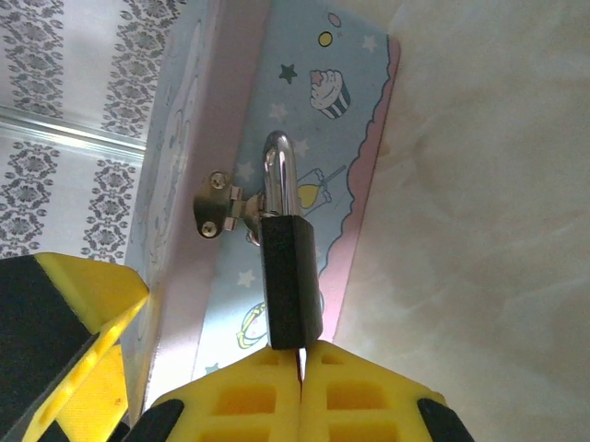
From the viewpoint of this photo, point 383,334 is 0.13 meters away.
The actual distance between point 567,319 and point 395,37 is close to 0.12 meters.
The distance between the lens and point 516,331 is 0.09 meters.
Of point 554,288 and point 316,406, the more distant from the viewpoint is point 554,288.
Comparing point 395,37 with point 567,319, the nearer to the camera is point 567,319.
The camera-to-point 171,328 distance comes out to 0.12 meters.
